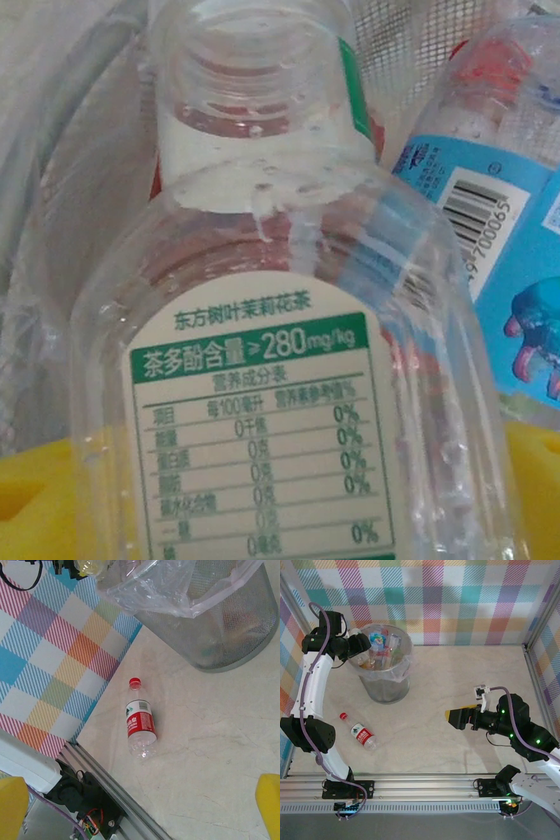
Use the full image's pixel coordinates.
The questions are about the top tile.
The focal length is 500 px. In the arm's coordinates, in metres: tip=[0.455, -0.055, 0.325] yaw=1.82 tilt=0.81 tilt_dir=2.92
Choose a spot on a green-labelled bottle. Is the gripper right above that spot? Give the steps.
Green-labelled bottle: pixel (282, 386)
Spot straight below the gripper: (264, 435)
Gap right in the picture: about -0.020 m (measured parallel to the ground, though from here the point appears right of the landing spot)
Gap up in the picture: about 0.012 m
Picture right, in the arm's axes = (cos(yaw), sin(yaw)) = (cos(1.82), sin(1.82)) = (-0.247, 0.969)
Picture up, in the arm's axes = (-sin(yaw), cos(yaw)) = (-0.969, -0.247)
Move = gap right * picture right + gap up * picture up = -0.020 * (-0.247, 0.969) + 0.012 * (-0.969, -0.247) = (-0.007, -0.022) m
New position = tip + move = (0.455, -0.055) + (-0.007, -0.022) = (0.448, -0.077) m
Distance to move = sqrt((-0.007)^2 + (-0.022)^2) = 0.023 m
Lined up (within 0.02 m)? 0.023 >= 0.02, so no
